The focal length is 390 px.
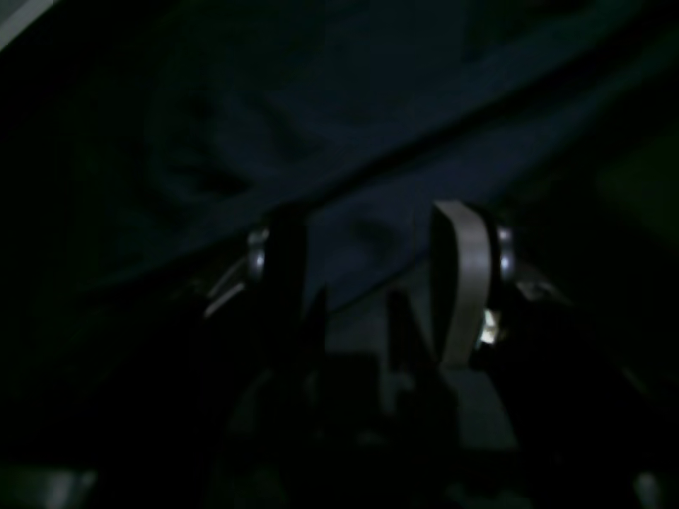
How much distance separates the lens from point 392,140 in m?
0.26

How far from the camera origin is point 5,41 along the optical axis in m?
0.51

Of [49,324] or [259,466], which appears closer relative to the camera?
[259,466]

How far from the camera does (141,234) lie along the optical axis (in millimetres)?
319

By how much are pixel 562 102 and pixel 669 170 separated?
72 mm

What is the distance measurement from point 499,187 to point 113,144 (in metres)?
0.34

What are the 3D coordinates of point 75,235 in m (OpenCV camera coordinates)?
(-0.220, -0.016, 0.344)

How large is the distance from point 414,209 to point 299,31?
214 millimetres

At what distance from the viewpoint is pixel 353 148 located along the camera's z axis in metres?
0.27

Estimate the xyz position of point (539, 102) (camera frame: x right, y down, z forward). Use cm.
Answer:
(12.6, -9.5, 23.0)

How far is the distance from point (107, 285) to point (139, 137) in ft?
0.45

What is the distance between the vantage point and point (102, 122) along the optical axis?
0.39m

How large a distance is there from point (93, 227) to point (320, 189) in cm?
20.4

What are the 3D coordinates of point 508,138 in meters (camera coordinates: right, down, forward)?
(0.107, -0.073, 0.234)

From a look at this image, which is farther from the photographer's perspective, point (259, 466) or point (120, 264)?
point (120, 264)

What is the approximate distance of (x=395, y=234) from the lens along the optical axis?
0.796 ft

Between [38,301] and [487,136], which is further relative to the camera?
[38,301]

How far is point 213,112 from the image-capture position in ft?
1.12

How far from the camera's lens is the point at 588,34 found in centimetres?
22.3

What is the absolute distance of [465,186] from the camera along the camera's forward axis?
23.6cm

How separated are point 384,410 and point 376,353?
3.1 centimetres
